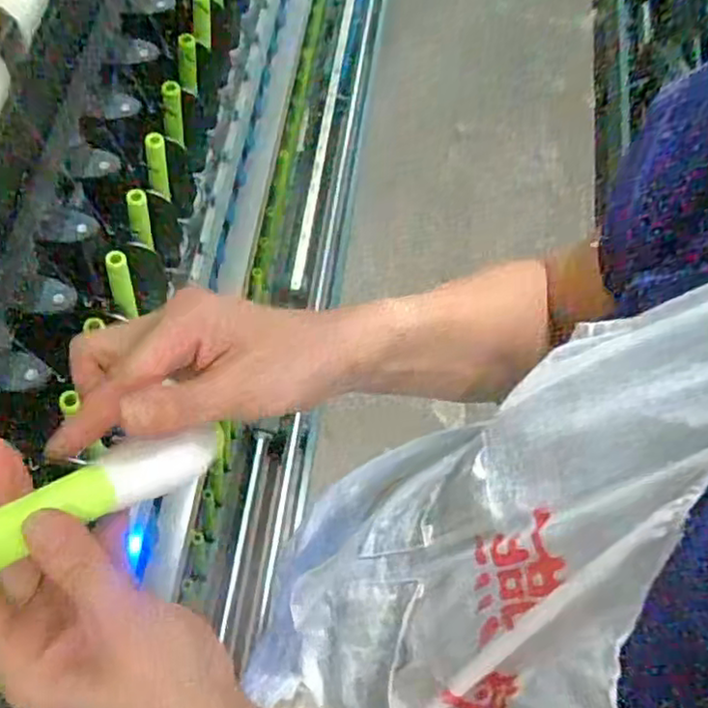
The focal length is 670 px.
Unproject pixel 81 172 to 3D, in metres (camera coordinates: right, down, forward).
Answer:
(-0.239, -0.156, 0.574)

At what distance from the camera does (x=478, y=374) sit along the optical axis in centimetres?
41.3

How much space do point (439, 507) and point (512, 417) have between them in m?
0.08

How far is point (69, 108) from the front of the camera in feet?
1.88

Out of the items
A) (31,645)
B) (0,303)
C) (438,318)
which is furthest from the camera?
(0,303)

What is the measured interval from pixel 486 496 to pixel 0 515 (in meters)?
0.24

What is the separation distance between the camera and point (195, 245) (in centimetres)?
78.3

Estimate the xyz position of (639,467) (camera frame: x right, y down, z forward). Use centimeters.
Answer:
(10.7, 4.7, 28.5)

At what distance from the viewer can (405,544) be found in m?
0.42

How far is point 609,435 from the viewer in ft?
0.98

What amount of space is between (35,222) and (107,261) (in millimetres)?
68

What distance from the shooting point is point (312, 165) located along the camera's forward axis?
1.67 meters

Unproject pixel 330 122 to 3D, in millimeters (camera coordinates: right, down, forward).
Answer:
(-77, -540, 1714)

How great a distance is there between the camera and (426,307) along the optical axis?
370 mm

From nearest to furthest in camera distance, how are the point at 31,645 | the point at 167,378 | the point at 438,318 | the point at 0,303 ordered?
the point at 31,645 < the point at 167,378 < the point at 438,318 < the point at 0,303

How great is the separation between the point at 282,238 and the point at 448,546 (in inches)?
51.02

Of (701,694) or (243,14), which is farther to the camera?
(243,14)

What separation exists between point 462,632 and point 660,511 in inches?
5.22

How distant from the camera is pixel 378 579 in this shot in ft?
1.42

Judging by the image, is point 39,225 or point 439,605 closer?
point 439,605

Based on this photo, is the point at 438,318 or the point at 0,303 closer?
the point at 438,318

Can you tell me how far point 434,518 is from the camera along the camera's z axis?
40.3 cm

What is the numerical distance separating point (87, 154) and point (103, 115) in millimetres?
46
